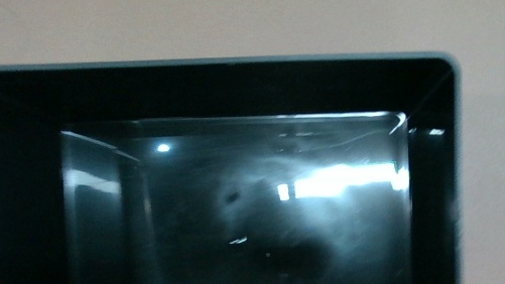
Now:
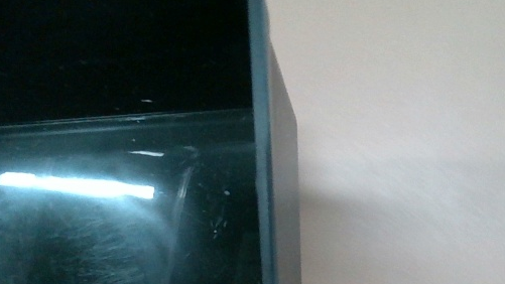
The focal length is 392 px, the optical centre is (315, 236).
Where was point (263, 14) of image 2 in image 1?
moved
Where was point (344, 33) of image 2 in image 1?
out of view
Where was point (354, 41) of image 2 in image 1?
out of view
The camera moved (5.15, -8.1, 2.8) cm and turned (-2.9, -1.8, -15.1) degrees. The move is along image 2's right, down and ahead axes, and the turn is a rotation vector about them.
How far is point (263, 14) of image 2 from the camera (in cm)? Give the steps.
Same point in image 1: it moved, so can't triangulate
Estimated depth ≈ 8.8 cm
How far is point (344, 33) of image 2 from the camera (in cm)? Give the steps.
Same point in image 1: out of view, so can't triangulate
Estimated depth ≈ 29.0 cm
